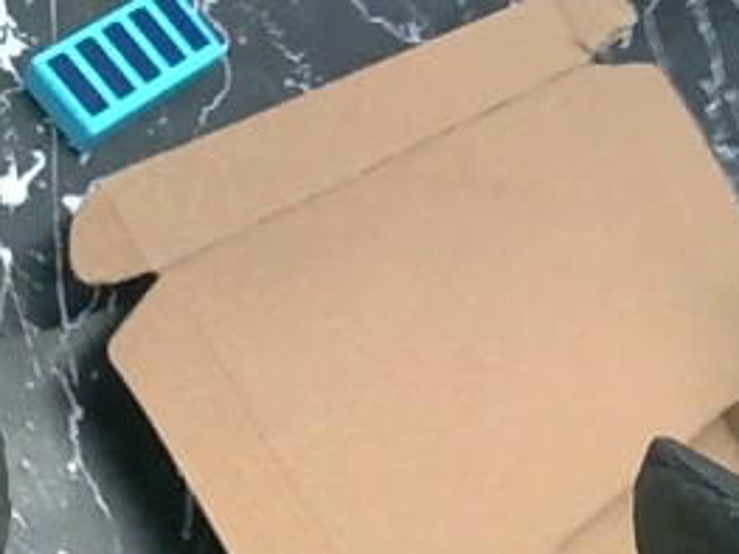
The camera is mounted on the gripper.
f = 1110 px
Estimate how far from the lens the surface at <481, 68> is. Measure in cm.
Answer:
Maybe 38 centimetres.
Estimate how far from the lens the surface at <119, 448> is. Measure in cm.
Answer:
Maybe 31 centimetres.
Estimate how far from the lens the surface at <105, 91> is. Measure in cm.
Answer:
Maybe 33 centimetres.
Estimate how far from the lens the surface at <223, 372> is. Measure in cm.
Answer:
Maybe 30 centimetres.
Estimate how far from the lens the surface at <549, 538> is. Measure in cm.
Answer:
Maybe 33 centimetres.
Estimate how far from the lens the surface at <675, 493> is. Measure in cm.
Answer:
Maybe 13 centimetres.
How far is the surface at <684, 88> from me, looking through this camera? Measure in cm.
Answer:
Approximately 48 centimetres.
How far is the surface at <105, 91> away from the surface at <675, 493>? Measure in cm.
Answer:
approx 24 centimetres
